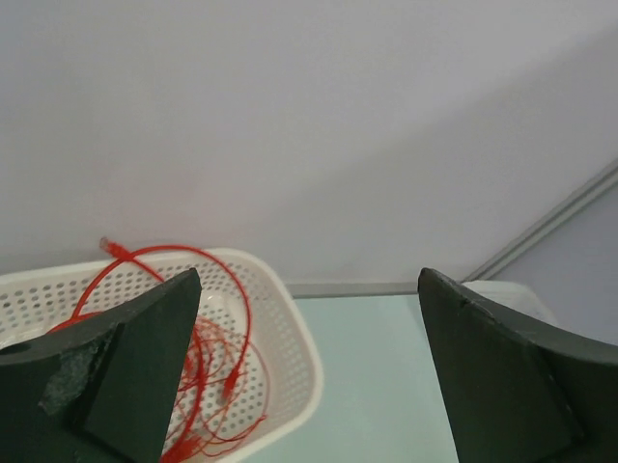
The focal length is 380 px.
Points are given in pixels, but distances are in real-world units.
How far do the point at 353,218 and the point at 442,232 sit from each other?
21.8 cm

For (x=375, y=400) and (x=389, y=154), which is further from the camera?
(x=375, y=400)

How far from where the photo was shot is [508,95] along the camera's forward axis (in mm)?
451

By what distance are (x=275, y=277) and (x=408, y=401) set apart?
29.7 cm

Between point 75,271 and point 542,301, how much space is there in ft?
2.772

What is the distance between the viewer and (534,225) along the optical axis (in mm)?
784

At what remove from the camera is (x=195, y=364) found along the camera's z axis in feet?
1.519

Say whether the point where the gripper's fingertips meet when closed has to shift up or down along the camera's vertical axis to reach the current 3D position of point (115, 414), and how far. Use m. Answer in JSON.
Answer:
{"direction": "down", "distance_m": 0.024}

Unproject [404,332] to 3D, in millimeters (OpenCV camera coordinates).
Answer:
(167, 178, 686)

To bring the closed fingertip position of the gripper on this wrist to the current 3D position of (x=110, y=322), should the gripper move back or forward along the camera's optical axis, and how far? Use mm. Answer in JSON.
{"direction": "back", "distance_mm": 58}

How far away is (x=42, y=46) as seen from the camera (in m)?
0.261

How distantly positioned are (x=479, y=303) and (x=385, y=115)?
13.60 inches

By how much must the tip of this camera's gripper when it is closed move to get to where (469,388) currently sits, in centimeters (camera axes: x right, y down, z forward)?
(4.5, 2.4, -4.7)

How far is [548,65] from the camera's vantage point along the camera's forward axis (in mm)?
434

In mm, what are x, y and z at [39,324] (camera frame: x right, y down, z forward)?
(-288, 95, 394)

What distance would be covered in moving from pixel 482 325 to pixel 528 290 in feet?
2.715

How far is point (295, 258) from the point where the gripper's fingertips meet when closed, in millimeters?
435

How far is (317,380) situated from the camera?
1.452 feet

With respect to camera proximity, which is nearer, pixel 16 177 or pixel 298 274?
pixel 16 177

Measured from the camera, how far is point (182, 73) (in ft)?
1.009

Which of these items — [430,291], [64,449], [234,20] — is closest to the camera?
[64,449]

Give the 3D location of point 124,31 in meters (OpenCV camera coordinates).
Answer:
(-0.136, -0.147, 0.270)

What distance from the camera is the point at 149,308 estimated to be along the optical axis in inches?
4.08

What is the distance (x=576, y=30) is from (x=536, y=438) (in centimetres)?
49.0

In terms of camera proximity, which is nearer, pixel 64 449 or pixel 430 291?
pixel 64 449

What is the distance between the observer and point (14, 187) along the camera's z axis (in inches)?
13.26

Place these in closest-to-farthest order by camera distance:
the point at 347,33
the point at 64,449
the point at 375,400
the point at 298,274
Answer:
the point at 64,449 → the point at 347,33 → the point at 375,400 → the point at 298,274
